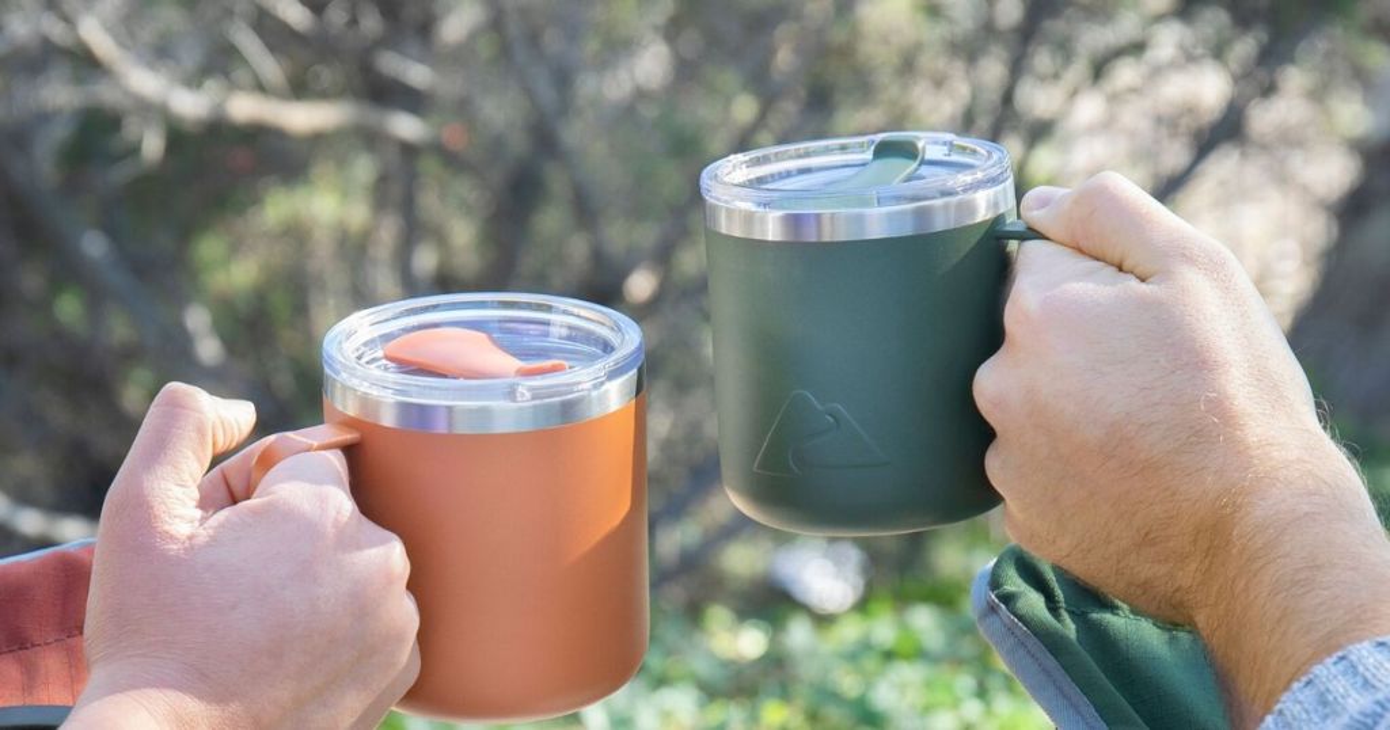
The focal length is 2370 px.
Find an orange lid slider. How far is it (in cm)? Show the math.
Location: (462, 354)
Opposite edges: (387, 343), (566, 369)
Apparent size = √((566 - 387)² + (369 - 343)²) = 181 px
Real size ≈ 5.2 cm
Depth = focal length × real size / apparent size = 2370 × 5.2 / 181 = 68.1 cm
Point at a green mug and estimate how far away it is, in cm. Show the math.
Location: (857, 327)
Opposite edges: (840, 532), (870, 135)
Apparent size = √((870 - 840)² + (532 - 135)²) = 398 px
Real size ≈ 11.7 cm
Depth = focal length × real size / apparent size = 2370 × 11.7 / 398 = 69.7 cm
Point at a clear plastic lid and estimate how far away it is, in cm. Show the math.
Location: (486, 399)
Opposite edges: (326, 369), (642, 357)
Apparent size = √((642 - 326)² + (369 - 357)²) = 316 px
Real size ≈ 9.0 cm
Depth = focal length × real size / apparent size = 2370 × 9.0 / 316 = 67.5 cm
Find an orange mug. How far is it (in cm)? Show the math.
Location: (504, 498)
Opposite edges: (445, 297), (562, 711)
Apparent size = √((562 - 445)² + (711 - 297)²) = 430 px
Real size ≈ 12.0 cm
Depth = focal length × real size / apparent size = 2370 × 12.0 / 430 = 66.1 cm
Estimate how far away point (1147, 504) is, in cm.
66.9
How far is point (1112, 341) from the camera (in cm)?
66.6
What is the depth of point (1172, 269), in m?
0.672
